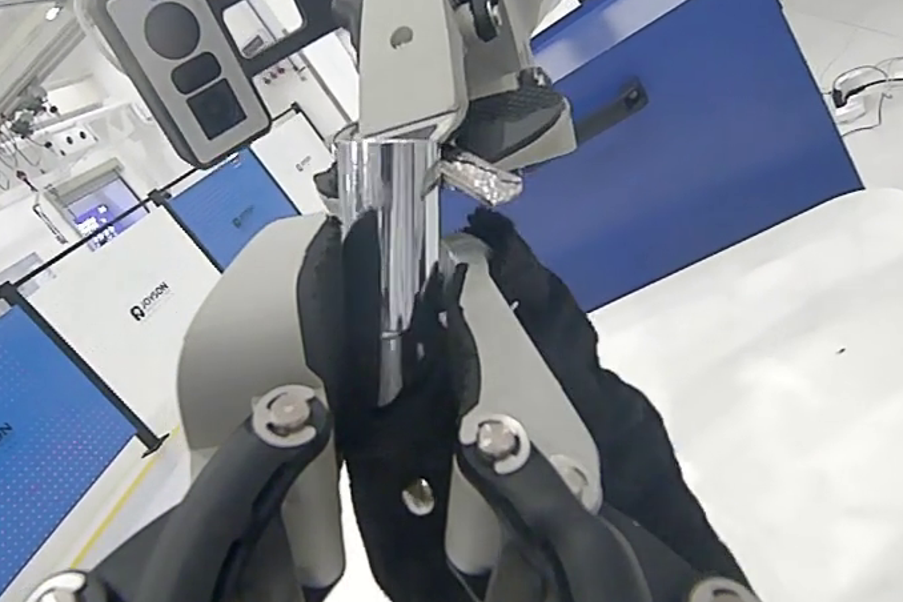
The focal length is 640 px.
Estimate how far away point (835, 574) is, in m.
0.305
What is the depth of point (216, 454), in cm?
8.6
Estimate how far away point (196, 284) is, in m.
4.580
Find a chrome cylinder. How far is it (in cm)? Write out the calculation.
Position in the image: (390, 180)
Edge pixels: (388, 139), (388, 402)
Span in the image = 402 - 139 = 263 px
Actual span ≈ 4.9 cm
Distance = focal length * actual span / span in the image = 640 * 4.9 / 263 = 11.9 cm
